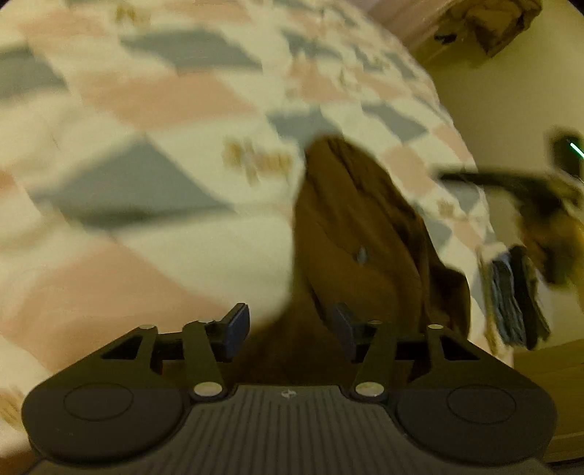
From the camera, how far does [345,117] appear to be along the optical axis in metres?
0.39

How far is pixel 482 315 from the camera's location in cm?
48.5

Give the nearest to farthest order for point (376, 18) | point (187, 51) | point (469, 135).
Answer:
1. point (187, 51)
2. point (376, 18)
3. point (469, 135)

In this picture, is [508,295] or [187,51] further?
[508,295]

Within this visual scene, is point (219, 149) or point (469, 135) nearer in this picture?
point (219, 149)

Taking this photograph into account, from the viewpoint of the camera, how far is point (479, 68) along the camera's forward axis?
50.73 inches

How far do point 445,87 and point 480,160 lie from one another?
66.0cm

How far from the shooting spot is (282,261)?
23.5cm

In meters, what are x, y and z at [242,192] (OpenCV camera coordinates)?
(-0.042, -0.047, 0.234)

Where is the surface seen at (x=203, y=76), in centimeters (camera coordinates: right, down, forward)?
(-9.8, -19.2, 25.4)

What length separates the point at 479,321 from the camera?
1.526 feet

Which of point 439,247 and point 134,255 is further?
point 439,247

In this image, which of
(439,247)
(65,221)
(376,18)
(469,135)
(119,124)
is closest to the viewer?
(65,221)

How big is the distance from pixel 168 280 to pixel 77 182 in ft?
0.35

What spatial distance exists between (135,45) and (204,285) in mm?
305

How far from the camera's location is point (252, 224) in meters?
0.23

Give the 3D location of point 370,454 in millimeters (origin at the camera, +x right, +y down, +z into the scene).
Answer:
(15, 39, 39)

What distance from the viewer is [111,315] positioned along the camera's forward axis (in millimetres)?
146

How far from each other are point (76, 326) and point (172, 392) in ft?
0.43

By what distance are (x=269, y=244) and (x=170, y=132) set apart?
0.14m

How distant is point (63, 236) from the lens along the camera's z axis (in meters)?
0.14

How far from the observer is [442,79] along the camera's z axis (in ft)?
5.20

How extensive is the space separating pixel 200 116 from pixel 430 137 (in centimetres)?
55.6
